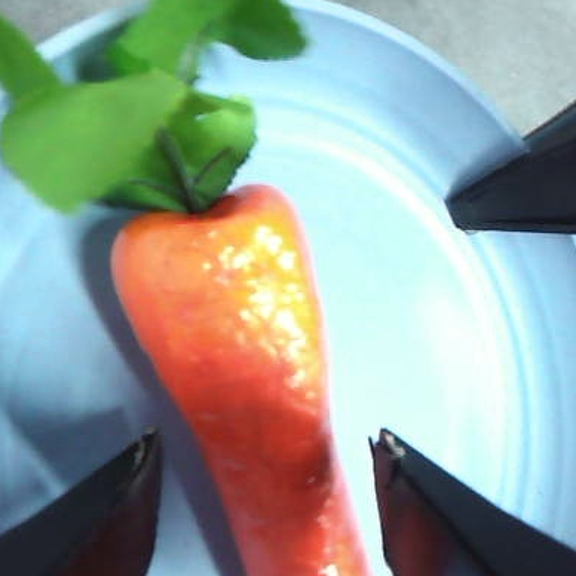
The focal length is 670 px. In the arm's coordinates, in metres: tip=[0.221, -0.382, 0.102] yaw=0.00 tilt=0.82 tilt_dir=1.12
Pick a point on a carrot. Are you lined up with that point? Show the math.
Carrot: pixel (251, 392)
Spot straight below the gripper: (226, 469)
Gap right in the picture ≈ 0.001 m
Gap up in the picture ≈ 0.015 m
Picture right, in the arm's axes = (cos(yaw), sin(yaw)) = (cos(0.00), sin(0.00)) = (1.000, 0.000)
Picture up, in the arm's axes = (-sin(yaw), cos(yaw)) = (0.000, 1.000)
Move = gap right · picture right + gap up · picture up = 0.001 · (1.000, 0.000) + 0.015 · (0.000, 1.000) = (0.001, 0.015) m
New position = tip + move = (0.221, -0.382) + (0.001, 0.015) = (0.222, -0.367) m
Length of the move = √(0.001² + 0.015²) = 0.015 m
Lined up (within 0.02 m)? 0.015 < 0.02, so yes
